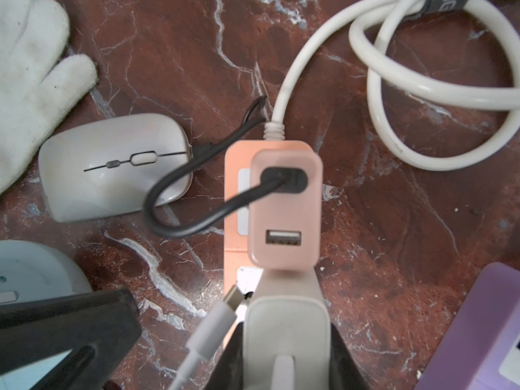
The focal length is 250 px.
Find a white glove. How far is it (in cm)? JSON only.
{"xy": [9, 98], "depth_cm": 17.8}
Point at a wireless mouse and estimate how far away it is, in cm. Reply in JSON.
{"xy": [104, 161], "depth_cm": 15.1}
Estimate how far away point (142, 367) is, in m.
0.18
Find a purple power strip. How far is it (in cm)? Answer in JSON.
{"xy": [462, 381], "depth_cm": 12.8}
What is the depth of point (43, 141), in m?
0.18
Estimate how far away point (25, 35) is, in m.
0.17
